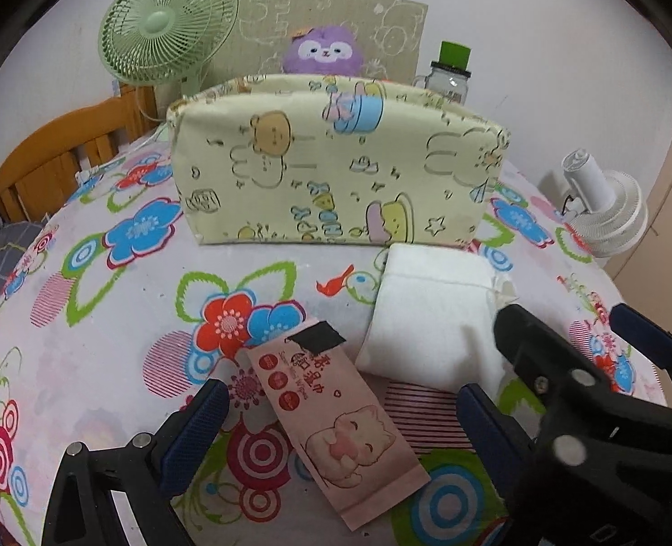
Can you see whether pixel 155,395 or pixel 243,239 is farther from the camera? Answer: pixel 243,239
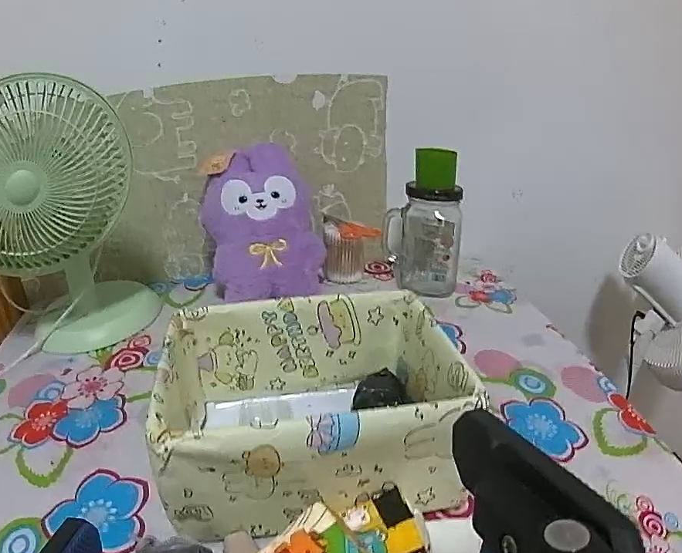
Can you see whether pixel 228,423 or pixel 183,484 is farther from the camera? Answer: pixel 228,423
